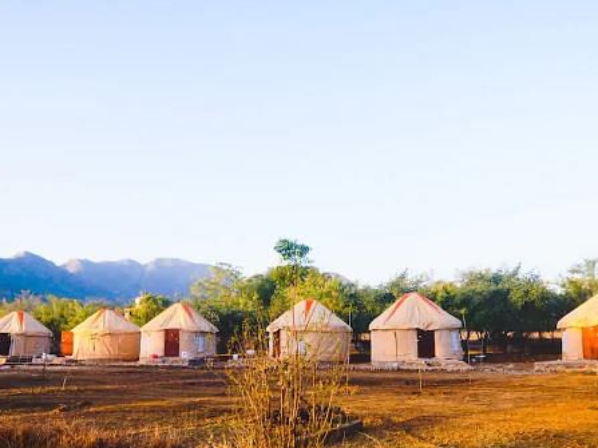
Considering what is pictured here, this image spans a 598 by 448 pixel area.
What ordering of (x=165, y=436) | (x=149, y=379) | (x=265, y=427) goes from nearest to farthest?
(x=265, y=427) < (x=165, y=436) < (x=149, y=379)

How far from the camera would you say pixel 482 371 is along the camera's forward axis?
2078cm

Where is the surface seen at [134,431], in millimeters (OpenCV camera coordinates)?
(-1857, 2373, 6970)

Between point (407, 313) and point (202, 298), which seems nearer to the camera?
point (407, 313)

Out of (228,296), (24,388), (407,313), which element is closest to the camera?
(24,388)

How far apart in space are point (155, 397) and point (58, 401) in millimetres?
1768

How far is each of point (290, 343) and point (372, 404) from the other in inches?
247

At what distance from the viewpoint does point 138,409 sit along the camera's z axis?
31.8 feet

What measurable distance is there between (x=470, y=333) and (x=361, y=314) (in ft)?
21.9

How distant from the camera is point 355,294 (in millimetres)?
34266

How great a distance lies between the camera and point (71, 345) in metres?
35.9

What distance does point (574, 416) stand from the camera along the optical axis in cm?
861

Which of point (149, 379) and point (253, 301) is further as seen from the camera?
point (253, 301)

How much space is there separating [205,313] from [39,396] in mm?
23507

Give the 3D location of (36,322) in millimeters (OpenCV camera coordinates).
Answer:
(-14199, 5489, 33778)

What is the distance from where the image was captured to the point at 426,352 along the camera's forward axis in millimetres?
27364

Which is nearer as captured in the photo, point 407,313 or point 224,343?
point 407,313

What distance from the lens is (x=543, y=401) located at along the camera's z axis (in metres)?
10.9

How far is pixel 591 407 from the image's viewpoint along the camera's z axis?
32.2 feet

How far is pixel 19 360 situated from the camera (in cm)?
2986

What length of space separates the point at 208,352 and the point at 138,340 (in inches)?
159

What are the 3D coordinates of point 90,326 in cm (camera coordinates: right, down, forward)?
(-1044, 528, 3114)

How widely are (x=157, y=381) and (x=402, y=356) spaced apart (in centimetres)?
1144
